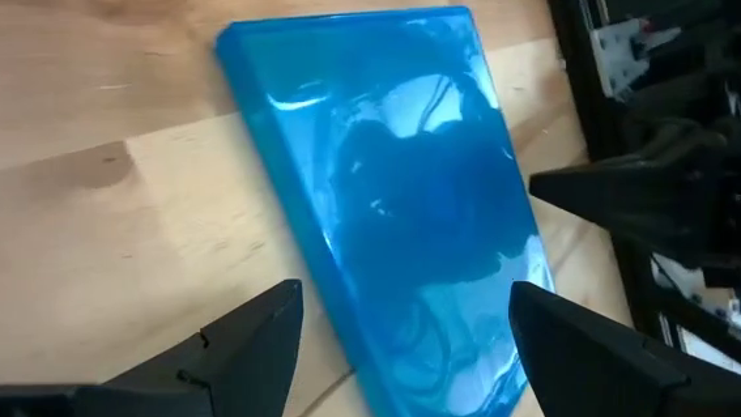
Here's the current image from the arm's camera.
For the TCP to aim directly at the blue case near <362, 85>, the required in-plane correction is 13mm left and 51mm up.
Along the gripper's pointing direction, the blue case near <362, 85> lies ahead of the fingertips by 57mm.
